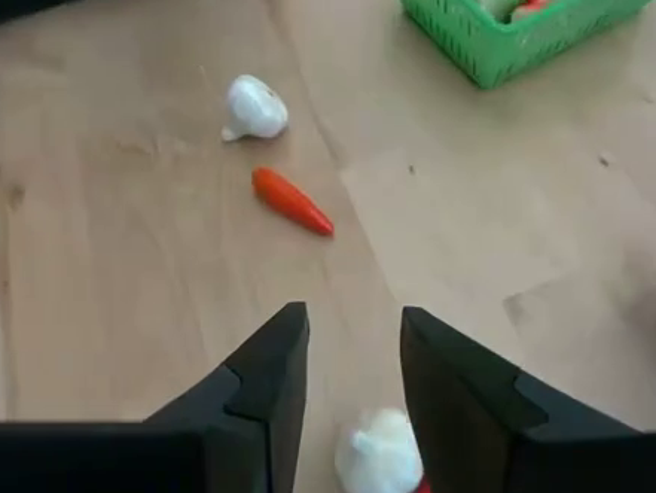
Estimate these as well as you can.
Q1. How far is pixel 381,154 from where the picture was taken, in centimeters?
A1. 27.0 centimeters

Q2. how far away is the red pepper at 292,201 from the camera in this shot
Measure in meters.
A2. 0.250 meters

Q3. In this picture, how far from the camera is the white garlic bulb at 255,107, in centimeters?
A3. 25.8 centimeters

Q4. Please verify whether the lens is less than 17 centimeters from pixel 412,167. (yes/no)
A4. No

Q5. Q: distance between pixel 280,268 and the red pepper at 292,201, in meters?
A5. 0.035 meters

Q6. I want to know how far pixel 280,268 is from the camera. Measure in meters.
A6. 0.246 meters

